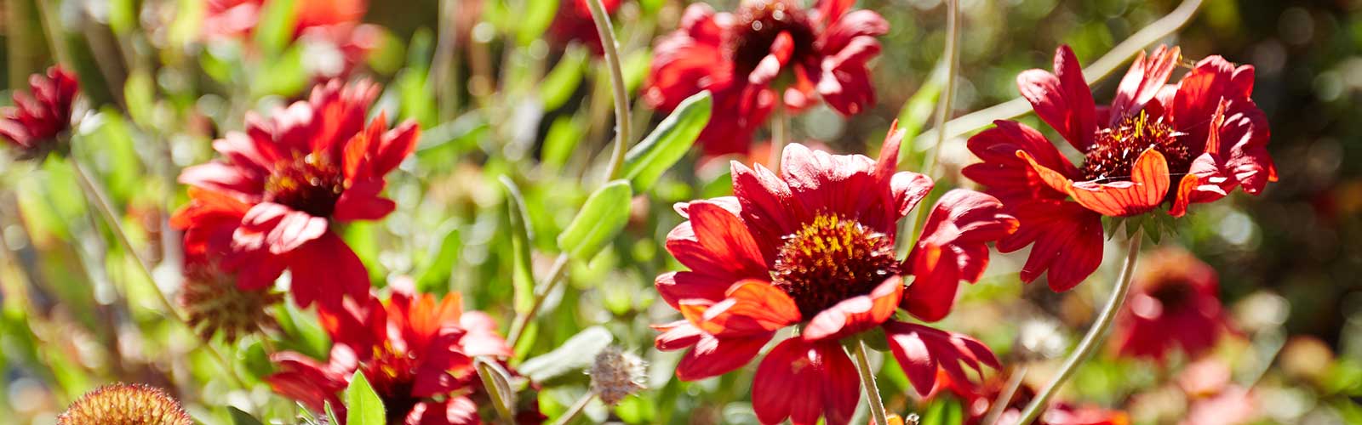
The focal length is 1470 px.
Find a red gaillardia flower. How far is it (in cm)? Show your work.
Position in the image: (1120, 155)
Opposite edges: (998, 196), (1253, 104)
Span in pixels = sqrt((1253 - 998)**2 + (196 - 104)**2) = 271 px
Actual span ~ 5.4 cm
Distance = focal length * actual span / span in pixels = 1470 * 5.4 / 271 = 29.3 cm
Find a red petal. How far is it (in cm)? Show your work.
Position in the image: (1062, 99)
Opposite edges: (1041, 70), (1087, 147)
Span in pixels = sqrt((1087 - 1041)**2 + (147 - 70)**2) = 90 px
Actual span ~ 1.9 cm
Distance = focal length * actual span / span in pixels = 1470 * 1.9 / 90 = 31.0 cm
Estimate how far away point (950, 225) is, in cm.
26.5
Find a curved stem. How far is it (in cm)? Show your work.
Position in the image: (143, 264)
Opposite edges: (67, 158), (242, 387)
Span in pixels = sqrt((242 - 67)**2 + (387 - 158)**2) = 288 px
Actual span ~ 6.6 cm
Distance = focal length * actual span / span in pixels = 1470 * 6.6 / 288 = 33.7 cm
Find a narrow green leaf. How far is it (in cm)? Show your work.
Position in the image: (521, 248)
Opposite edges: (508, 178), (526, 312)
Span in pixels = sqrt((526 - 508)**2 + (312 - 178)**2) = 135 px
Actual span ~ 3.2 cm
Distance = focal length * actual span / span in pixels = 1470 * 3.2 / 135 = 34.8 cm
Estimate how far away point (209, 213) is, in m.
0.331
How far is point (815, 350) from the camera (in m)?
0.265
